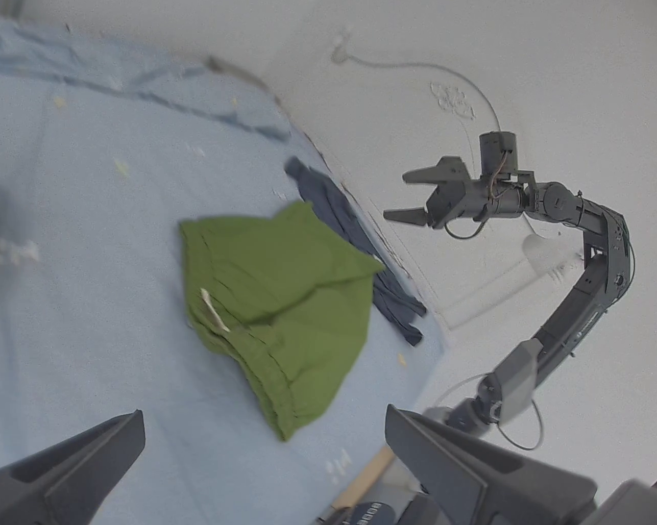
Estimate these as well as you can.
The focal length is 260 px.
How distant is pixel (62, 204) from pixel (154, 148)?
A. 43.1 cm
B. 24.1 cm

B

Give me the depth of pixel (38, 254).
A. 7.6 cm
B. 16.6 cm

B

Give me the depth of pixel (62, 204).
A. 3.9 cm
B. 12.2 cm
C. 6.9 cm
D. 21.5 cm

D

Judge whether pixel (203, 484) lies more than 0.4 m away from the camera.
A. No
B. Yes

A

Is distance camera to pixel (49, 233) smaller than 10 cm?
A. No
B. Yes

A

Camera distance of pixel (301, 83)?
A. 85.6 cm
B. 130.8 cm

B

